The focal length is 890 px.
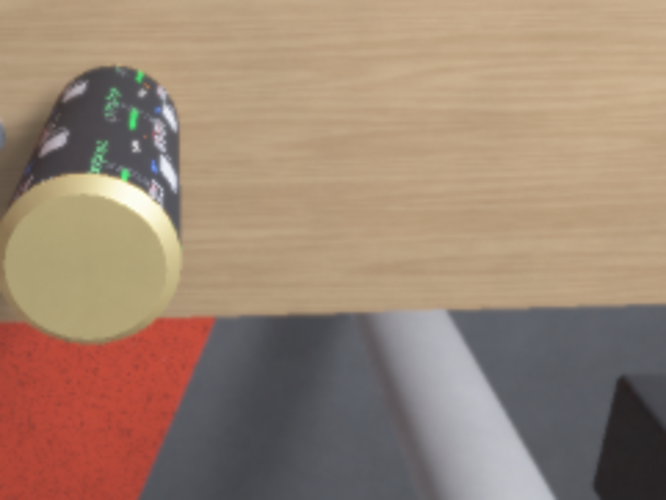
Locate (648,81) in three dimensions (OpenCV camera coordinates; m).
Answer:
(0.128, -0.070, 0.391)

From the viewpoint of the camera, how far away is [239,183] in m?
0.38

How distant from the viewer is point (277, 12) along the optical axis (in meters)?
0.35

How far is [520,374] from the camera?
4.491 ft

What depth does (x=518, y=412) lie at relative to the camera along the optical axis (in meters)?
1.40

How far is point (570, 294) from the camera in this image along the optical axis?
43.0 centimetres

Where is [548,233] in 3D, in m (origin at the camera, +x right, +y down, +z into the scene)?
(0.093, -0.008, 0.415)

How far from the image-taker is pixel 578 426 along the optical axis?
142.5cm

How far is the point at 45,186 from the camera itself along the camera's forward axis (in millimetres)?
232

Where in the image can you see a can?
[95,211]

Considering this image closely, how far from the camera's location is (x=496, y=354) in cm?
134.8
